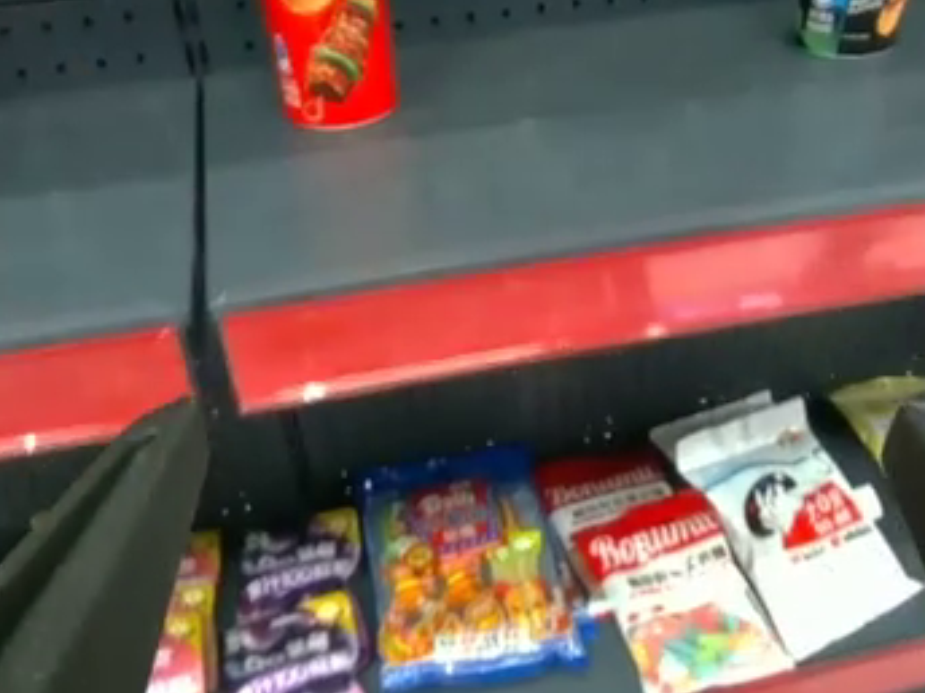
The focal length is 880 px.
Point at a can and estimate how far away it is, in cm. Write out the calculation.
Pixel: (837, 28)
Endpoints: (799, 14), (902, 14)
Span in pixels = 902 - 799 = 103 px
Actual span ~ 5.5 cm
Depth = focal length * actual span / span in pixels = 880 * 5.5 / 103 = 47.0 cm
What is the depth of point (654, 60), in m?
0.521
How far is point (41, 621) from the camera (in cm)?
8.8
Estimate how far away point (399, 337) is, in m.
0.363
